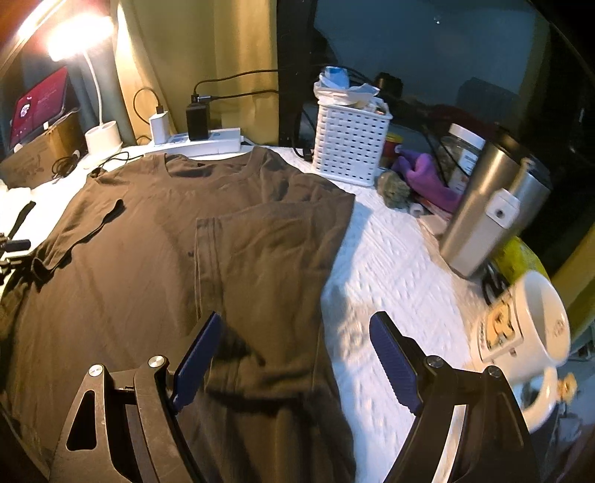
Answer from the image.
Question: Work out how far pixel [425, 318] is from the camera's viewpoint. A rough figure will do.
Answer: Approx. 7 in.

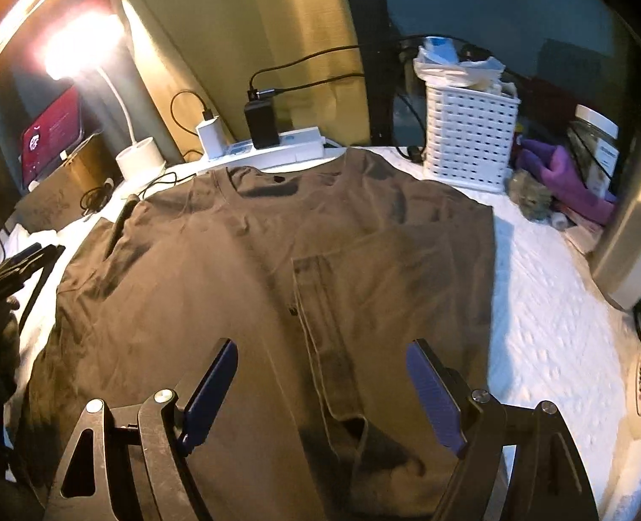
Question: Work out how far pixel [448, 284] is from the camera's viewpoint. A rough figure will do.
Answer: Approx. 6 in.

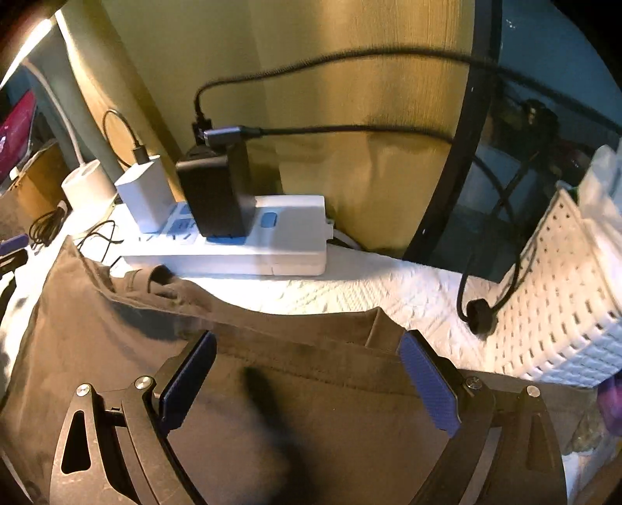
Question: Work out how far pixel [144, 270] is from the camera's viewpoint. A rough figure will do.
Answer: Approx. 6 in.

